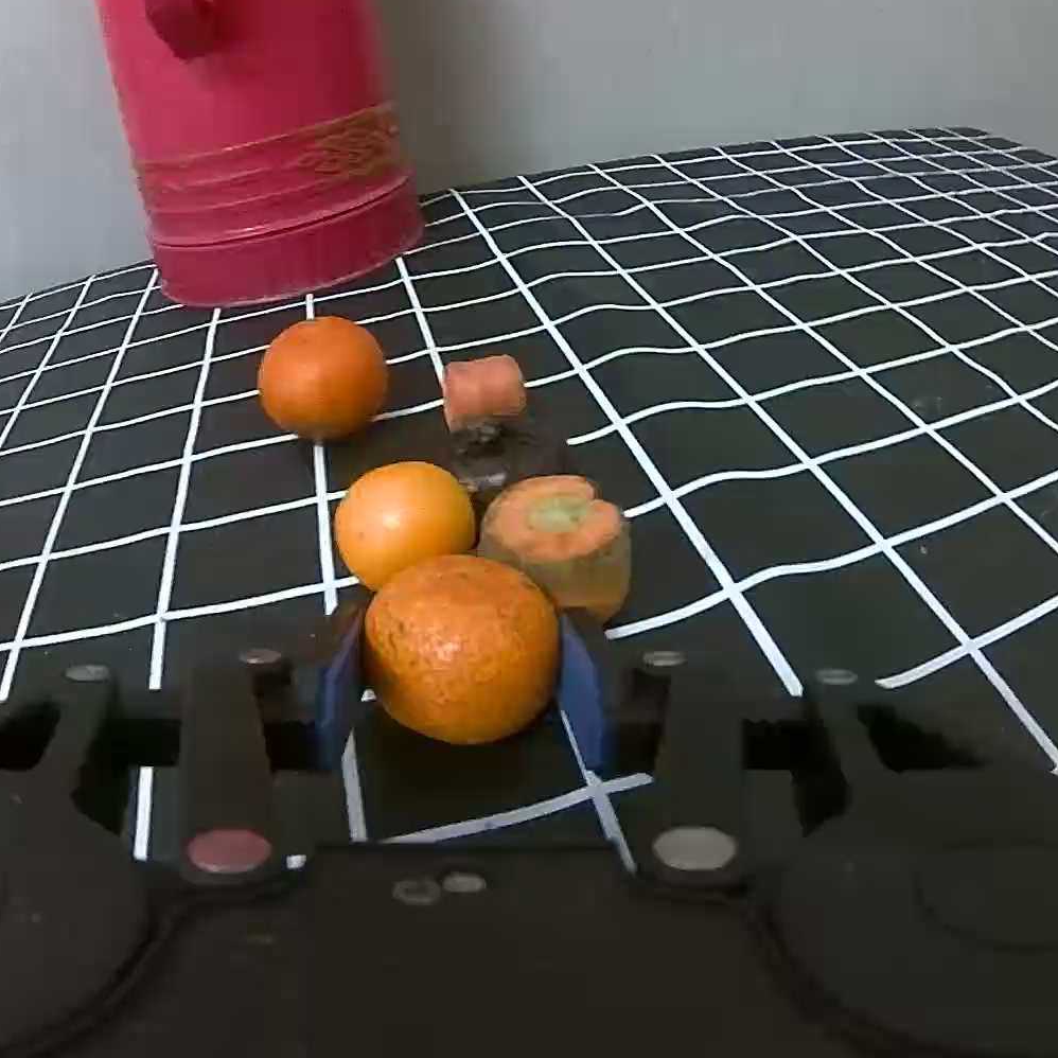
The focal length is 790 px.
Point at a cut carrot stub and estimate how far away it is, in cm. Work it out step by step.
Pixel: (561, 548)
Edge pixels: (501, 493), (630, 585)
Size in pixels = √((630 − 501)² + (585 − 493)²) = 158 px
True size ≈ 3.7 cm
Distance from the camera = focal length × true size / size in pixels = 790 × 3.7 / 158 = 18.5 cm
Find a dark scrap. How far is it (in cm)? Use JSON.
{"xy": [496, 455], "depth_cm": 20.7}
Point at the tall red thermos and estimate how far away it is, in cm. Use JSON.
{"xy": [240, 4], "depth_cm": 29.9}
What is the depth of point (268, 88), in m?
0.325
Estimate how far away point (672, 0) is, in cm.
47.4
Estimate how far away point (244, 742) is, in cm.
7.8
